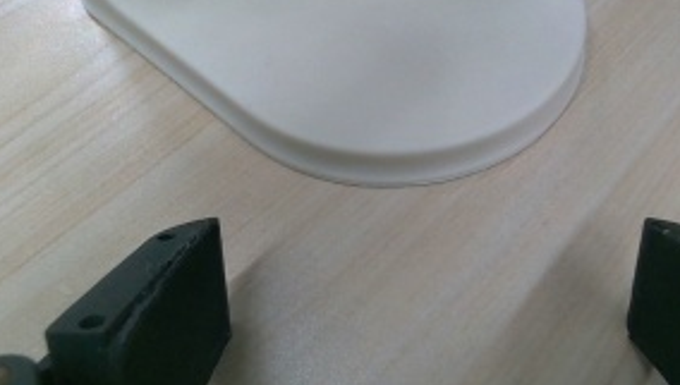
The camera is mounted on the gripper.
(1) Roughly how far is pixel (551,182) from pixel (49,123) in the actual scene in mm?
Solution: roughly 126 mm
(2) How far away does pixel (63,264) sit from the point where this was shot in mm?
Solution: roughly 116 mm
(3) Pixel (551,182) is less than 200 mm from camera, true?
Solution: yes
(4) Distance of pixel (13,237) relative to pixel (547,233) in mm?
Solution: roughly 119 mm
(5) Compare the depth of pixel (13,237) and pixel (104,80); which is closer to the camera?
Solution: pixel (13,237)
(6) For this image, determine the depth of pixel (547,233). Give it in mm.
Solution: roughly 113 mm
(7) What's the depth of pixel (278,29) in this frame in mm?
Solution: roughly 143 mm
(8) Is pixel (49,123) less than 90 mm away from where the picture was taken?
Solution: no
